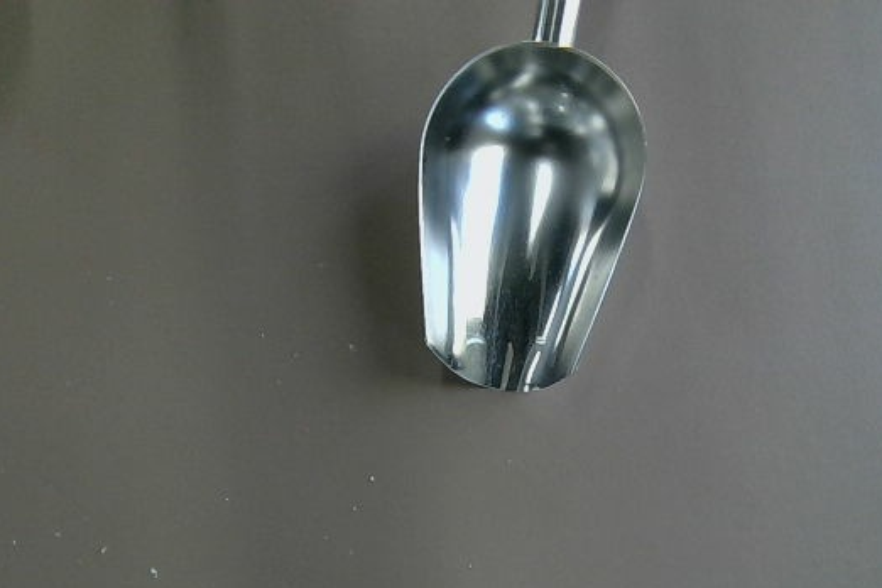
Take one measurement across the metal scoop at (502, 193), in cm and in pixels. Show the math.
Physical span ≈ 9.4 cm
Edges: (419, 190), (637, 200)
Span in pixels = √((637 - 419)² + (200 - 190)²) = 218 px
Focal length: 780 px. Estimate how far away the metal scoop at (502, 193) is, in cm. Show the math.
Distance from the camera = focal length × physical span / span in pixels = 780 × 9.4 / 218 = 33.6 cm
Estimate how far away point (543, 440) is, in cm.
36.5
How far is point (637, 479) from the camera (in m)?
0.361
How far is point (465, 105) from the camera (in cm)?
33.6
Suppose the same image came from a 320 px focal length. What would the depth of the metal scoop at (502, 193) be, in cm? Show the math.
Distance from the camera = focal length × physical span / span in pixels = 320 × 9.4 / 218 = 13.8 cm
